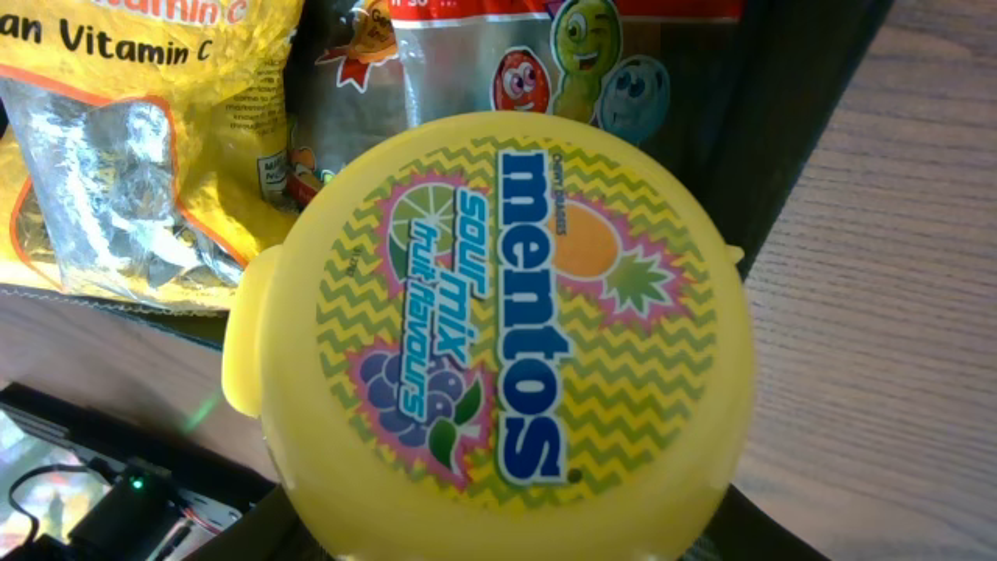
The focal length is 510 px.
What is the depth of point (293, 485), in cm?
6.0
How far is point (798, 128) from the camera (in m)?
0.067
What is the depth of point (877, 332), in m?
0.161
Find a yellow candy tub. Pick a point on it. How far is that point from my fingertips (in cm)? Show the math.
Where the fingertips would meet: at (492, 464), depth ≈ 9.5 cm
Yellow candy tub: at (489, 357), depth ≈ 6.3 cm
Forward = object depth − fingertip depth = 6.3 − 9.5 = -3.2 cm
Right of the fingertips ≈ 0.0 cm
Down from the fingertips ≈ -2.5 cm
Total distance = √(forward² + right² + down²) = √((-3.2)² + 0.0² + (-2.5)²) = 4.1 cm
